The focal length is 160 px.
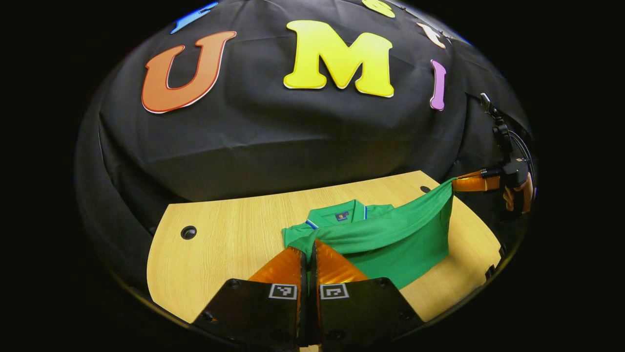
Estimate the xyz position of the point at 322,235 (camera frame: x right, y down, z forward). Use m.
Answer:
(0.015, 0.081, 0.184)

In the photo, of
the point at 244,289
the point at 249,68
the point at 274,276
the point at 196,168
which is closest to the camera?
the point at 244,289

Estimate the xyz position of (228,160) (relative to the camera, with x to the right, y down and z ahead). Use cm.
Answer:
(-22.2, -5.8, 37.9)

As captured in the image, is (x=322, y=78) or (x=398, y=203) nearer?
(x=322, y=78)

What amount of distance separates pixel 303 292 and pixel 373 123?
49.4 centimetres

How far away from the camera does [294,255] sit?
0.378ft

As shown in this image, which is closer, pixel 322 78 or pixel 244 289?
pixel 244 289

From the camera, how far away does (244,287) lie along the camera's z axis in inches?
2.36

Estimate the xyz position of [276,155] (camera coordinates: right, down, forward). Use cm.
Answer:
(-9.4, -7.4, 41.5)

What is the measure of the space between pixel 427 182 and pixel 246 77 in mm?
772

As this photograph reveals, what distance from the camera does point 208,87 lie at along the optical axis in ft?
0.839

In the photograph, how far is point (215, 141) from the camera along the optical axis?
0.339m

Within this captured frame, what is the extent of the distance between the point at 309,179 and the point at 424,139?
1.767ft

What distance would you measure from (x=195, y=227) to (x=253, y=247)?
192mm

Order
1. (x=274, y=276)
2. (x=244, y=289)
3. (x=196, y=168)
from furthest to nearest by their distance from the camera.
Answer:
(x=196, y=168) → (x=274, y=276) → (x=244, y=289)

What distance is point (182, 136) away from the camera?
0.969 ft

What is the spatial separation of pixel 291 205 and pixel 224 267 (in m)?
0.264

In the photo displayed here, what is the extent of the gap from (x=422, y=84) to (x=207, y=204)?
35.17 inches

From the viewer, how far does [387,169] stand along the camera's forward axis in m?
0.574

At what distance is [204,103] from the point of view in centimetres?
27.6

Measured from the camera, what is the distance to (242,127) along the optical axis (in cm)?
34.6

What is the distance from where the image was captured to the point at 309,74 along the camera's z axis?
0.308 m

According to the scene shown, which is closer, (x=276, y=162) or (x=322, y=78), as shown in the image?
(x=322, y=78)
